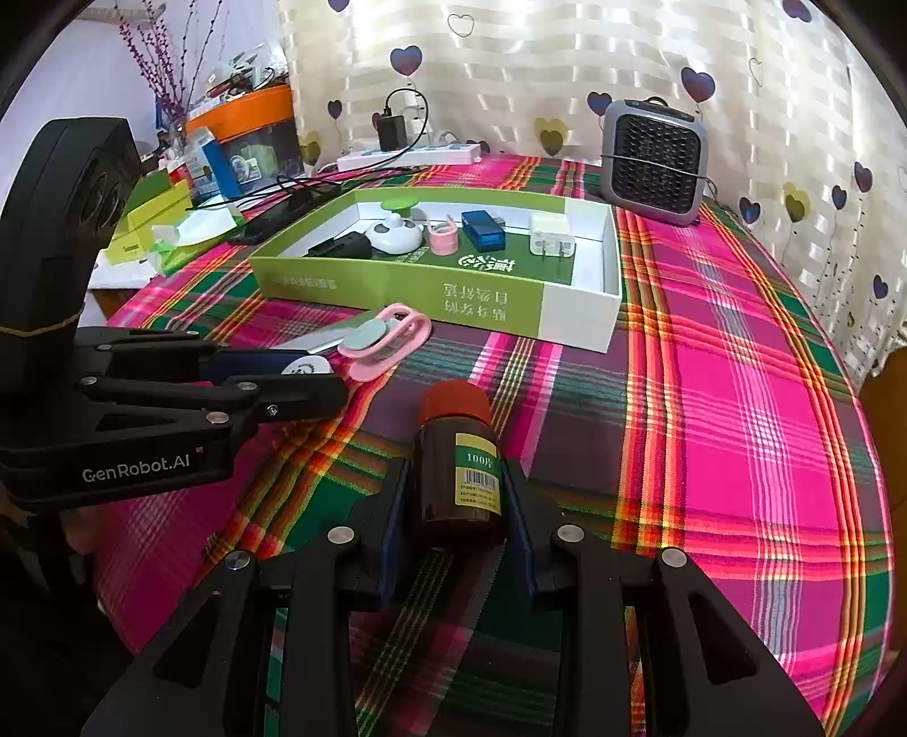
Question: Which is nearer to us in this shot, the green-and-white box tray near 577,313 or the brown pill bottle near 454,495?
Answer: the brown pill bottle

Question: Teleop here, how wide is the brown pill bottle near 454,495 so I can set the jaws?
Answer: 1.1 in

Question: Next, the distance between the brown pill bottle near 454,495 and the green-and-white box tray near 577,313.
Answer: 4.3 in

